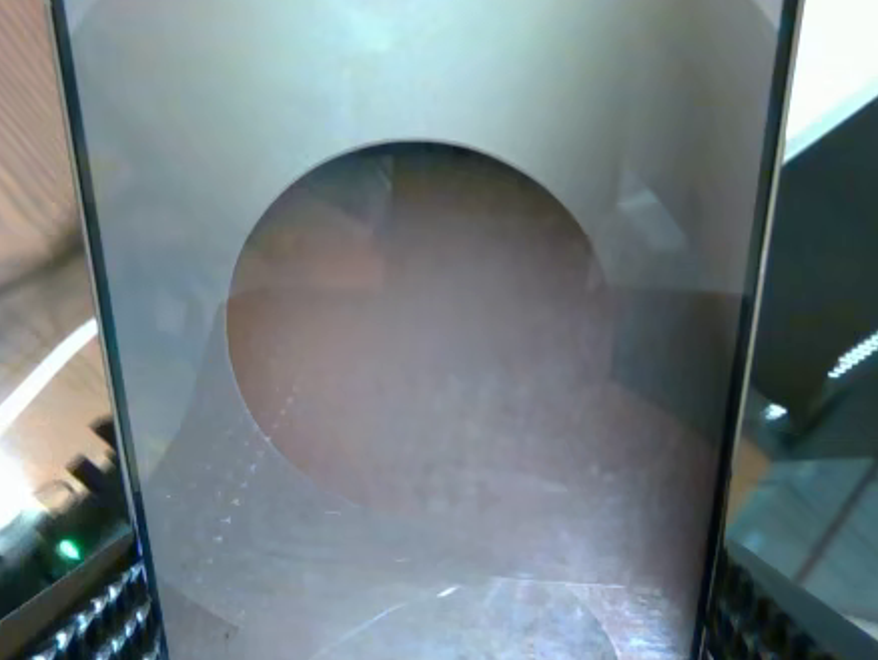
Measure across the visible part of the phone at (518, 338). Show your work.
True size ≈ 8.1 cm
Edge pixels: (103, 338), (748, 338)
Size in the image = 748 − 103 = 645 px
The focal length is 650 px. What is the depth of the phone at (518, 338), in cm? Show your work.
Depth = focal length × true size / size in the image = 650 × 8.1 / 645 = 8.2 cm
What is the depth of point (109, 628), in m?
0.076
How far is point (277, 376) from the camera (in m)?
0.084
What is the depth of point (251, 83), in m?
0.073
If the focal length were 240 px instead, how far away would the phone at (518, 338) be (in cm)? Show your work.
Depth = focal length × true size / size in the image = 240 × 8.1 / 645 = 3.0 cm
